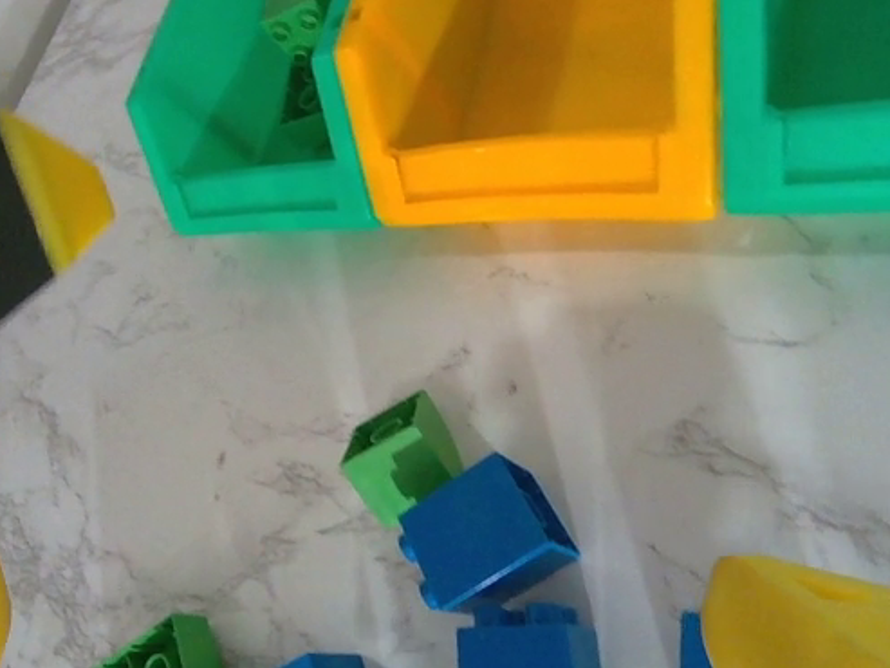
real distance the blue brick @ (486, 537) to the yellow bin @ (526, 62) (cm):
20
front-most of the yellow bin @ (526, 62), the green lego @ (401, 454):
green lego
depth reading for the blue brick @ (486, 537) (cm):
21
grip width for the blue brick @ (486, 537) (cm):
4
